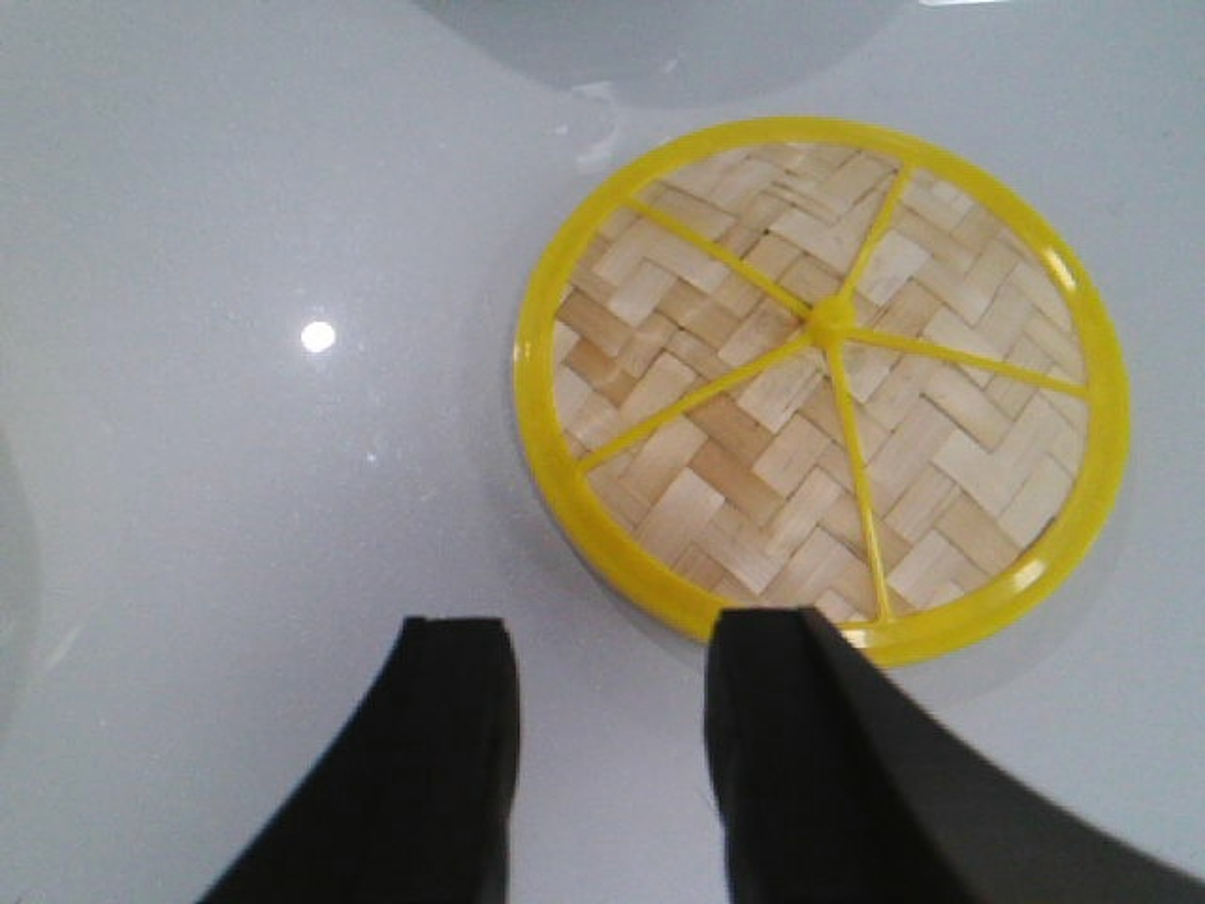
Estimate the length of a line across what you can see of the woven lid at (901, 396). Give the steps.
Actual size ≈ 21.9 cm
Opposite edges: (516, 345), (1127, 427)
Size in pixels = √((1127 − 516)² + (427 − 345)²) = 616 px
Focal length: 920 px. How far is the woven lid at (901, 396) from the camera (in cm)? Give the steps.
Distance = focal length × actual size / size in pixels = 920 × 21.9 / 616 = 32.7 cm
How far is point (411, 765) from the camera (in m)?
0.08
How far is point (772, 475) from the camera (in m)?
0.31
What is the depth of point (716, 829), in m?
0.30
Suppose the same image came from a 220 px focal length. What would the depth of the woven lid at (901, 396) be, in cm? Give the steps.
Distance = focal length × actual size / size in pixels = 220 × 21.9 / 616 = 7.8 cm
